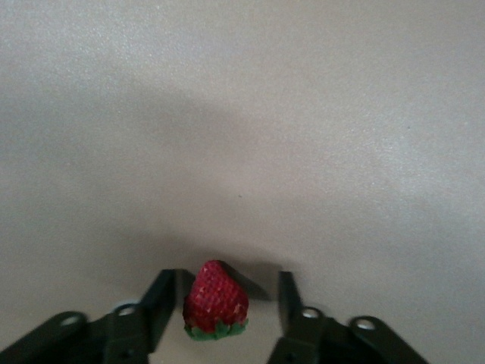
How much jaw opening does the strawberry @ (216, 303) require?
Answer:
approximately 3.0 cm
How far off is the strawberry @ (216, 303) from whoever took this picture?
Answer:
approximately 13.2 cm
